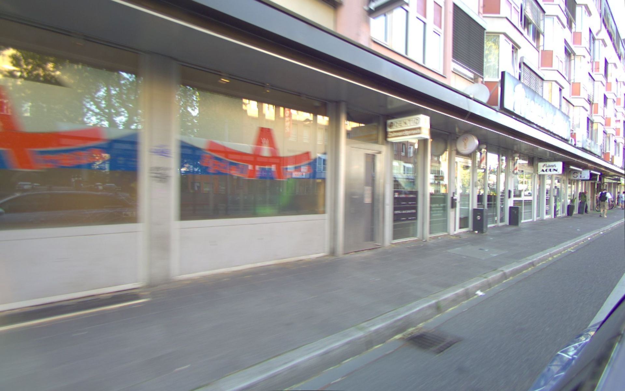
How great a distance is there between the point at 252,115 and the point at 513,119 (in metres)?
8.43

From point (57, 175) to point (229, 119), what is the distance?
7.44 ft

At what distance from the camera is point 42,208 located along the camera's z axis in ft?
11.6

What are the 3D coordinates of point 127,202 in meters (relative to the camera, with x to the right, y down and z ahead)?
(-2.29, 0.13, 4.09)

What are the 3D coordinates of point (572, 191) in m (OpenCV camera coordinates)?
(16.05, 0.00, 19.67)

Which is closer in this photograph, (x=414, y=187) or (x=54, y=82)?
(x=54, y=82)

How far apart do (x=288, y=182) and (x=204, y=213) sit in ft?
6.99

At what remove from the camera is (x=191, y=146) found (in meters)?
4.62

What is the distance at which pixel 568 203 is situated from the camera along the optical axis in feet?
64.1

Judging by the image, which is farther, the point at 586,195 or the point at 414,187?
the point at 586,195

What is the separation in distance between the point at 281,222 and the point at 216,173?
55.7 inches

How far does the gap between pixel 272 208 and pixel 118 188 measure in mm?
2482

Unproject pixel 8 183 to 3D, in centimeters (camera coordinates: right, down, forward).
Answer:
(-312, -9, 336)

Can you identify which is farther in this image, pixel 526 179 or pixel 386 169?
pixel 526 179

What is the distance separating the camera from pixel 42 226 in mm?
3529

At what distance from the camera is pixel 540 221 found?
46.3 feet

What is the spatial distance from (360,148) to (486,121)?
442 centimetres

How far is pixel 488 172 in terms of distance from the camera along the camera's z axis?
11.4m

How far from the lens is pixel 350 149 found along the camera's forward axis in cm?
662

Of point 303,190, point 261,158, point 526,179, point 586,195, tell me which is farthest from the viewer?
point 586,195

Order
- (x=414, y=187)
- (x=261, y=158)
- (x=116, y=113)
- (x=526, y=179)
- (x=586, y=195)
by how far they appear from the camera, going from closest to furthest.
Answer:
(x=116, y=113)
(x=261, y=158)
(x=414, y=187)
(x=526, y=179)
(x=586, y=195)

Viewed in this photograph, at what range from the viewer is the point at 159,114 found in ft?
13.9

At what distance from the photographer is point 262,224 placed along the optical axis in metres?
5.41
